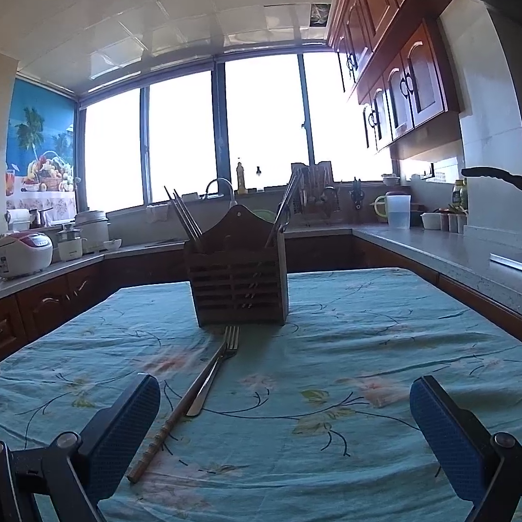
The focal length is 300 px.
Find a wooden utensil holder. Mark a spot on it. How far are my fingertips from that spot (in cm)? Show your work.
Where the fingertips would meet: pixel (285, 371), depth ~ 12.9 cm
Wooden utensil holder: pixel (240, 279), depth ~ 44.4 cm
Forward = object depth - fingertip depth = 44.4 - 12.9 = 31.5 cm
Right of the fingertips ~ -6.4 cm
Down from the fingertips ~ -5.1 cm
Total distance = sqrt(forward**2 + right**2 + down**2) = sqrt(31.5**2 + (-6.4)**2 + (-5.1)**2) = 32.5 cm
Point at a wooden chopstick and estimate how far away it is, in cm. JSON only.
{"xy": [185, 402], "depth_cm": 25.8}
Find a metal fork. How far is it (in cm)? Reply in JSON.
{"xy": [231, 332], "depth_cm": 43.1}
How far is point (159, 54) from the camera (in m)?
1.684
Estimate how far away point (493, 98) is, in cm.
58.7
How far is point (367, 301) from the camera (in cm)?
51.6
